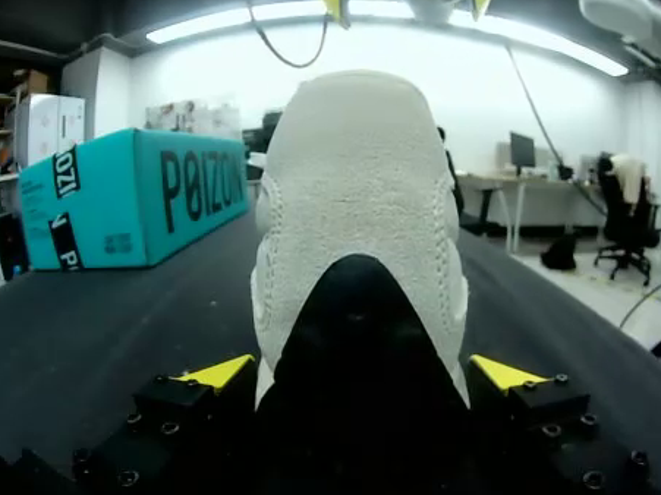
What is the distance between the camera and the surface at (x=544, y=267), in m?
About 2.245 metres.
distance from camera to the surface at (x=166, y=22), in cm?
Depth: 228.6 centimetres.
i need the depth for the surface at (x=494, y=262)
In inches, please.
That's 11.1 inches.
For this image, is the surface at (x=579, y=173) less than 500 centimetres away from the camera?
yes
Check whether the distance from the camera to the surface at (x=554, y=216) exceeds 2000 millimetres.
yes
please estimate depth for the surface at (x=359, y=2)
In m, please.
I'd say 2.295 metres.
